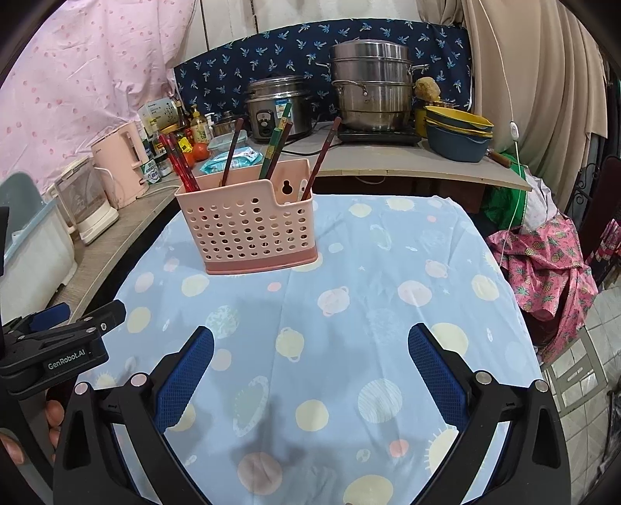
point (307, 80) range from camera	86.7 centimeters
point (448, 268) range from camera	33.1 centimeters
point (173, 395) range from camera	6.4 centimeters
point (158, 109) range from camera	81.6 centimeters
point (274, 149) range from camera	23.9 centimeters
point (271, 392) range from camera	22.9 centimeters
